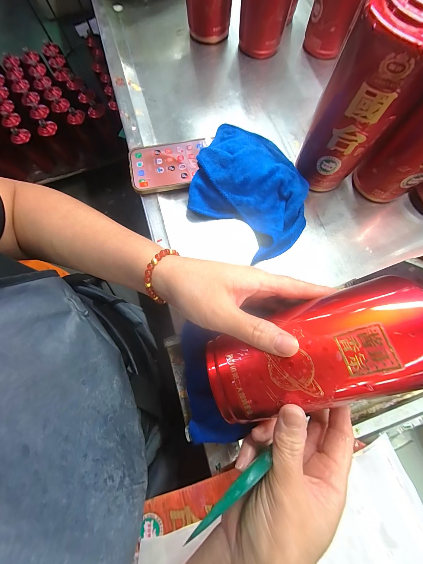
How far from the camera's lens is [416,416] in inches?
9.40

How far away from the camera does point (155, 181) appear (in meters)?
0.31

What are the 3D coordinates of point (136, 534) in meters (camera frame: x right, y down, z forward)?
(-0.060, 0.202, 0.173)

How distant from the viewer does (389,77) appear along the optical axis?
17.2cm

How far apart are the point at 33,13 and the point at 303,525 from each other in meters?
2.01

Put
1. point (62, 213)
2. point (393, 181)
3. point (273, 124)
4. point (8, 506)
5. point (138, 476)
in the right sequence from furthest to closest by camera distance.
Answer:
point (273, 124) → point (393, 181) → point (62, 213) → point (138, 476) → point (8, 506)

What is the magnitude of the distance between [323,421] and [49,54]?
1487 mm

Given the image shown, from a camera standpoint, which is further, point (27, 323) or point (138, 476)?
point (138, 476)

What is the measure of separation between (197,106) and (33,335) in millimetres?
406

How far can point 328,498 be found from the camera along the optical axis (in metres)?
0.15

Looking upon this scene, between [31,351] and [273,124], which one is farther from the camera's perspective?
[273,124]

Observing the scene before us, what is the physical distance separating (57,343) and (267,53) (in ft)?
1.74

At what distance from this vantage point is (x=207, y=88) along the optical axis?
0.37m

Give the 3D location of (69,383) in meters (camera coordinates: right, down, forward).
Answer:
(-0.118, 0.084, 0.179)

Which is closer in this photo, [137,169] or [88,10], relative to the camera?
[137,169]

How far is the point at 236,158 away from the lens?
0.26m

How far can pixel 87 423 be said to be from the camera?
0.19 m

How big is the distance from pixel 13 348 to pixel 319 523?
0.789 ft

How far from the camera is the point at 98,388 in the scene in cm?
20.4

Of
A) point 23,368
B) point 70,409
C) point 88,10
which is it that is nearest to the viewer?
point 23,368

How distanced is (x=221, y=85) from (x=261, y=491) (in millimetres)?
526

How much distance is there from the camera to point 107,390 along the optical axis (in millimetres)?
211

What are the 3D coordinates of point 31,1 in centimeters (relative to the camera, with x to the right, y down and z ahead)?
(-88.1, -137.6, 105.9)
